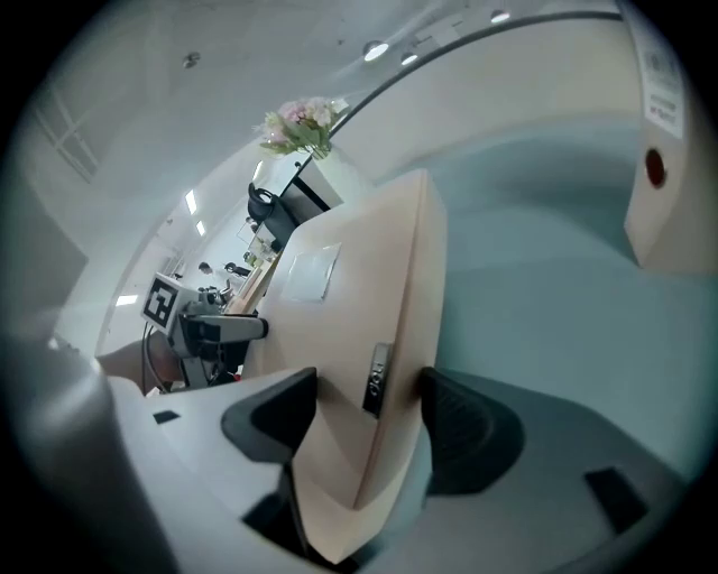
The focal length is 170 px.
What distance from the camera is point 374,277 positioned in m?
0.106

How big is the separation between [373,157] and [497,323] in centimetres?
63.4

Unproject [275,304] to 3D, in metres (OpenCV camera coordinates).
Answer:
(-0.090, 0.021, 0.152)

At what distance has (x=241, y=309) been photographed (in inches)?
40.26

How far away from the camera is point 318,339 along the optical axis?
11.2cm

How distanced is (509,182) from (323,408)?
0.364m

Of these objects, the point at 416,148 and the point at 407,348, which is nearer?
the point at 407,348

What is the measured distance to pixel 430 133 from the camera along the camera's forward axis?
384 millimetres

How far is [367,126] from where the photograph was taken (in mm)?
426

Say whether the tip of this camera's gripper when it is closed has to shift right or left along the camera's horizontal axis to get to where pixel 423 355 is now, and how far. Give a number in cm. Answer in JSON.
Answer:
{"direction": "right", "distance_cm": 4.1}

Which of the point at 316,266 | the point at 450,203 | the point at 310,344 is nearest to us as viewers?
the point at 310,344

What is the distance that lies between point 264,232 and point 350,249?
1.405 m

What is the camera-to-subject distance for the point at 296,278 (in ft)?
0.475

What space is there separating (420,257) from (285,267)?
5.28 inches

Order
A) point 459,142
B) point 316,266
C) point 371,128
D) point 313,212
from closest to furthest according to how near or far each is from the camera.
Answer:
point 316,266
point 459,142
point 371,128
point 313,212

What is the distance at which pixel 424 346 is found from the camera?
9.4 centimetres

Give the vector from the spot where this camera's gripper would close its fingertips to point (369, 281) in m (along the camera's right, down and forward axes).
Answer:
(0.009, -0.053, 0.000)

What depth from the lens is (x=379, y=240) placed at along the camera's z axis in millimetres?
113

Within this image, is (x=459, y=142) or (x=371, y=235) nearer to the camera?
(x=371, y=235)

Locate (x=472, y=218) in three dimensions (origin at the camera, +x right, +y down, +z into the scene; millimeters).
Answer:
(152, -93, 210)

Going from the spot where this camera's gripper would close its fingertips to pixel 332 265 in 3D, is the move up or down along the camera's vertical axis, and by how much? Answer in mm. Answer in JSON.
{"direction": "up", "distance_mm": 67}

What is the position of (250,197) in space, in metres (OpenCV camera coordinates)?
(-0.575, -0.420, 0.683)

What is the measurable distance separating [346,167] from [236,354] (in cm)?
37.5

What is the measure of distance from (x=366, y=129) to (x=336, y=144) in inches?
5.44

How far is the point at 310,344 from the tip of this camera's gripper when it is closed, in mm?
35

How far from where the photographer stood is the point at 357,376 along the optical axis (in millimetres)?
90
